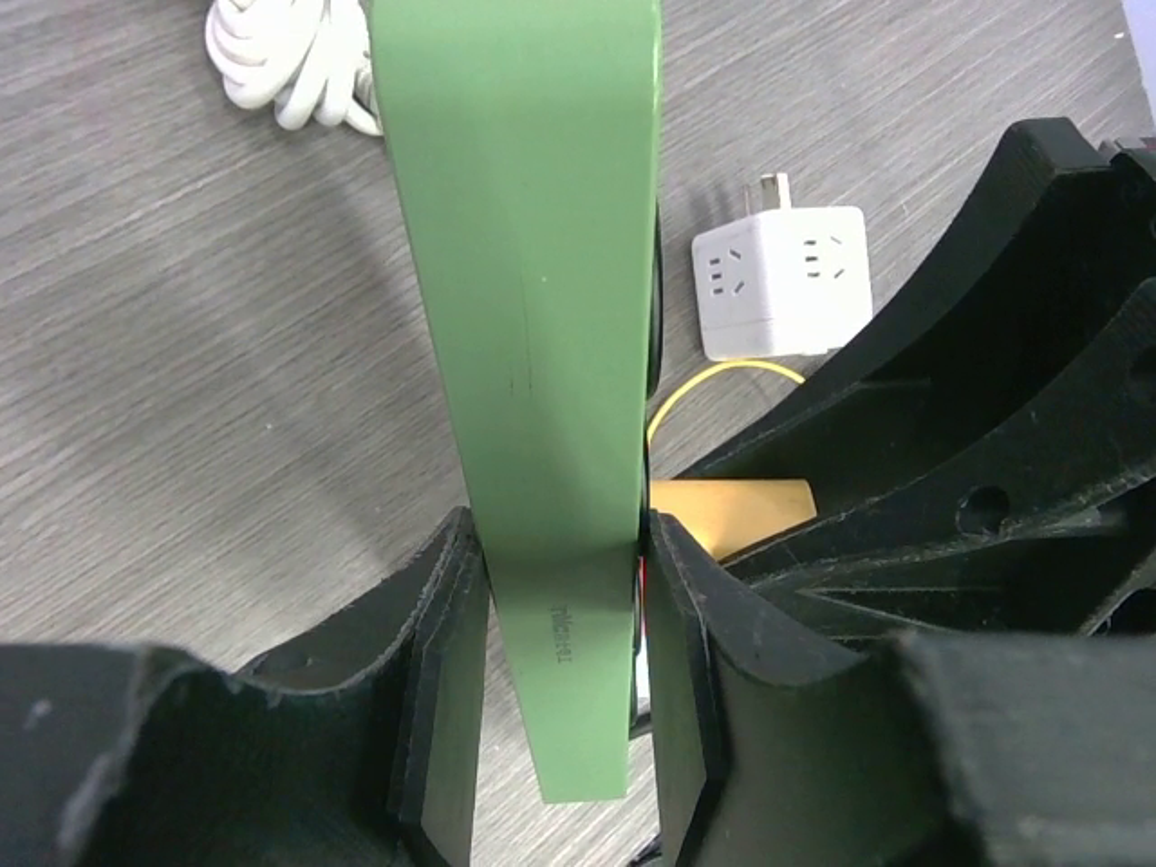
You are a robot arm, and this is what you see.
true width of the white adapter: 7.3 centimeters
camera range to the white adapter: 27.9 centimeters
